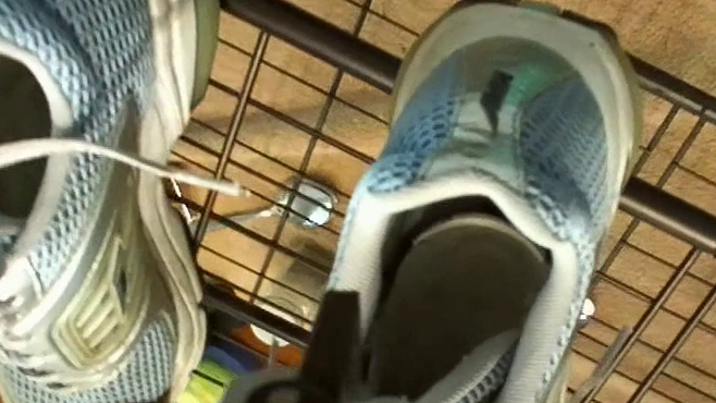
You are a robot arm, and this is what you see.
Q: Depth estimate for the sneaker seen at column 590, row 124, please. (in centimeters)
A: Maybe 22.3 cm.
Q: Please determine whether the spot at pixel column 16, row 83 is closer to the camera than the spot at pixel column 470, row 326.
A: nope
Q: The sneaker seen at column 590, row 124 is how far from the matching shoe seen at column 89, row 113, in centimeters?
A: I'd say 15.0 cm.
Q: Camera-to-matching shoe seen at column 89, row 113 range, in centimeters?
A: Close to 25.3 cm.
Q: Work out how far the spot at pixel column 435, row 342 is from the spot at pixel column 169, row 369. (in centimeters)
A: 17.8 cm
